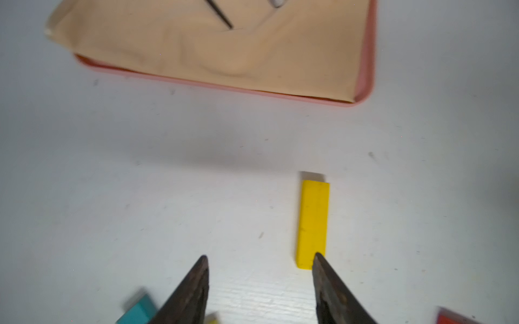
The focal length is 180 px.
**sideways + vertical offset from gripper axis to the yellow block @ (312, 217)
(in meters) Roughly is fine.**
Move the gripper 0.06 m to the right and 0.06 m down.

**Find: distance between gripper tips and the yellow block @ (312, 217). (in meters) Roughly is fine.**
Around 0.12 m to the yellow block @ (312, 217).

